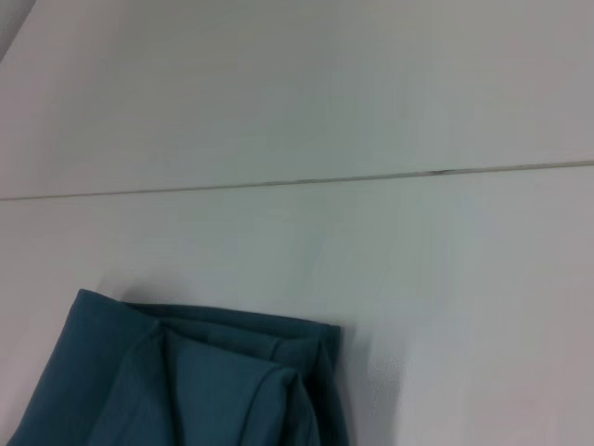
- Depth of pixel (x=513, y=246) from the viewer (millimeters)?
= 340
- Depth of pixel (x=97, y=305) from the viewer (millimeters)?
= 412
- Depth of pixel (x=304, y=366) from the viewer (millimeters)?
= 341
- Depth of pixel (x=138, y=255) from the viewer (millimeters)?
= 499
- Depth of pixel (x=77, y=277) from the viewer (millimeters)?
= 525
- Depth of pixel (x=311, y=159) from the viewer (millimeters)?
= 458
